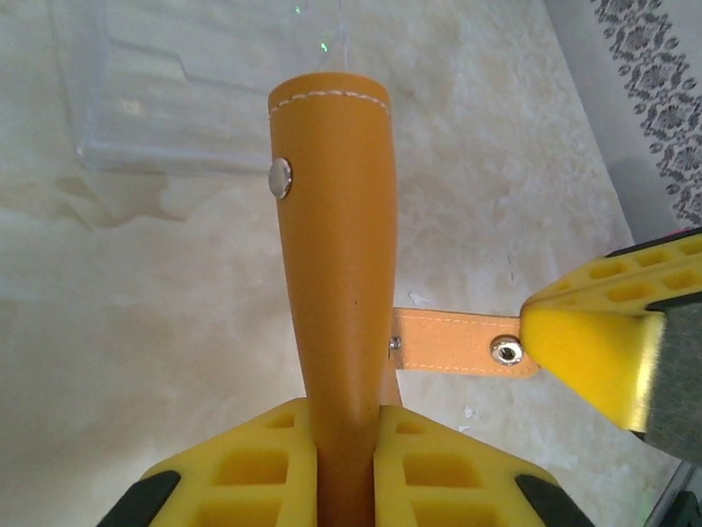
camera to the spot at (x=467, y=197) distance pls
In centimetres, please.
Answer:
~32.4 centimetres
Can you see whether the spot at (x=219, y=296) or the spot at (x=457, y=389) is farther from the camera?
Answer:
the spot at (x=457, y=389)
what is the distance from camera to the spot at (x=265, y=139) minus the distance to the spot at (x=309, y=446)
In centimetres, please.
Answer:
~14.4 centimetres
